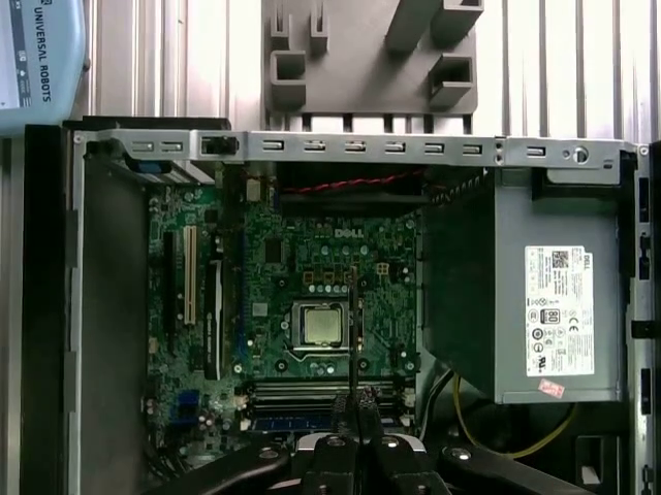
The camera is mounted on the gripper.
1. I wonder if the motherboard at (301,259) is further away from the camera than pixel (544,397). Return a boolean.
True
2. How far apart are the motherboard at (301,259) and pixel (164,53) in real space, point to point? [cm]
23.5 cm.
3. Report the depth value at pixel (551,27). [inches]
16.1 in.
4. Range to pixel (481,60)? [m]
0.402 m.
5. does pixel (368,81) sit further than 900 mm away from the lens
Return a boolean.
False
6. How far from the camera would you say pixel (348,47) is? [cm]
38.9 cm.
